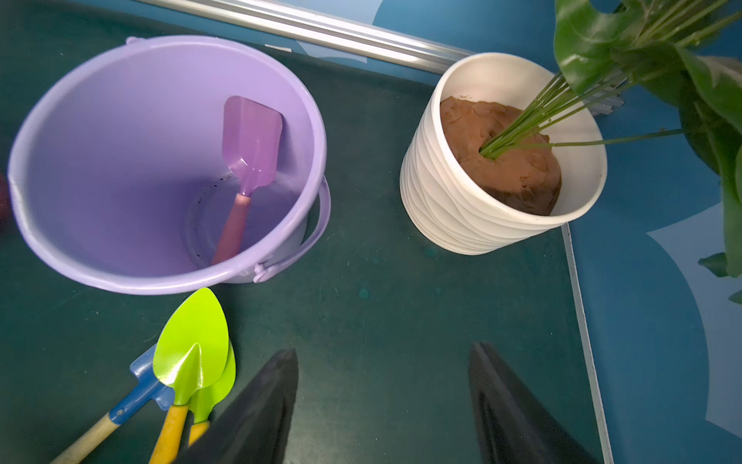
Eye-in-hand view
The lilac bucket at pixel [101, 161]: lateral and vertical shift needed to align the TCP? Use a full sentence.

To face the lilac bucket at pixel [101, 161] head-on, the hand should translate 9.7 in left and 1.1 in up.

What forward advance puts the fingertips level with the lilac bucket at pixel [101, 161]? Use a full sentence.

The approach-axis offset between the TCP and the lilac bucket at pixel [101, 161] is 6.4 in.

